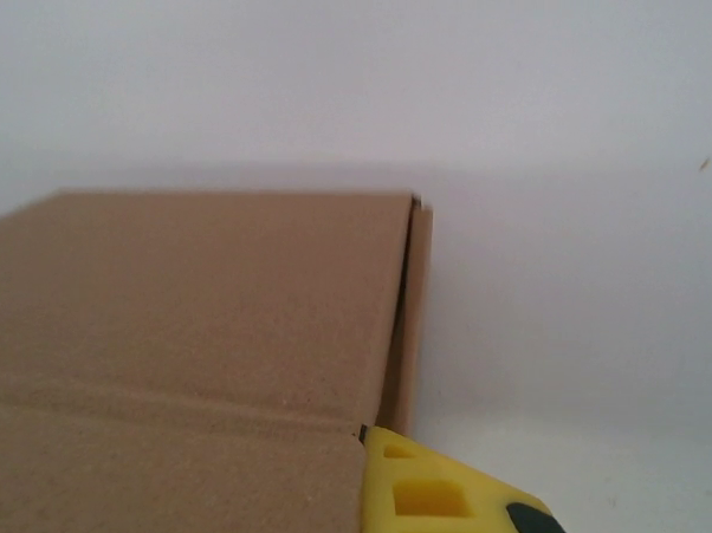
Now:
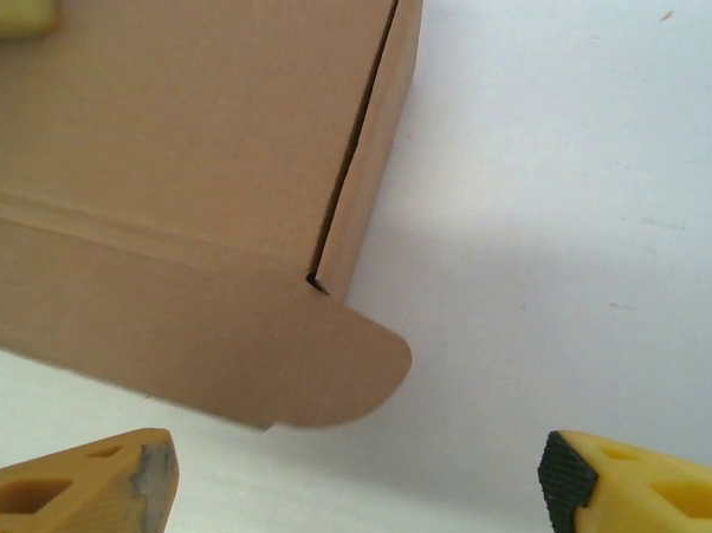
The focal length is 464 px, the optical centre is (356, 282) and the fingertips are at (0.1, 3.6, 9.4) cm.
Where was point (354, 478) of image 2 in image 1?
out of view
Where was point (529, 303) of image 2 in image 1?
[619, 495]
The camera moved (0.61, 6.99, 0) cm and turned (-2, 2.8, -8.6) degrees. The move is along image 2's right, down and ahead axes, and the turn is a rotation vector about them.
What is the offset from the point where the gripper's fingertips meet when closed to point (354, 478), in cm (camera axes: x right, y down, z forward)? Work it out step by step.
In image 1: out of view, so can't triangulate
Depth ≈ 14.8 cm
Right of the camera = (x − centre x) × depth ÷ focal length = (354 − 356) × 14.8 ÷ 464 = -0.1 cm
Down from the camera = (y − centre y) × depth ÷ focal length = (478 − 282) × 14.8 ÷ 464 = 6.3 cm
From the fingertips = (right, down, depth) − fingertips = (-0.1, 6.3, 14.8) − (0.1, 3.6, 9.4) = (-0.2, 2.7, 5.4) cm
Would the fingertips close on that exact spot? no
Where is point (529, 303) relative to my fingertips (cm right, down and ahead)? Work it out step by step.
In image 1: (619, 495)
Lens distortion: small
Corrected for the turn = (619, 495) rotated by (2, -2.8, 8.6) degrees = (554, 504)
Disparity in y = 504 − 303 = 201 px
Pixels from centre = 504 − 282 = 222 px
Depth = (focal length × move down − pixels from centre × move ahead) ÷ disparity = (464 × 6.99 − 222 × 0) ÷ 201 = (3243.36 − 0) ÷ 201 = 3243.36 ÷ 201 = 16.1 cm
Right of the camera = (x − centre x) × depth ÷ focal length = (529 − 356) × 16.1 ÷ 464 = 6.0 cm
Down from the camera = (y − centre y) × depth ÷ focal length = (303 − 282) × 16.1 ÷ 464 = 0.7 cm
From the fingertips = (right, down, depth) − fingertips = (6.0, 0.7, 16.1) − (0.1, 3.6, 9.4) = (5.9, -2.9, 6.7) cm
Would the fingertips close on that exact spot? no
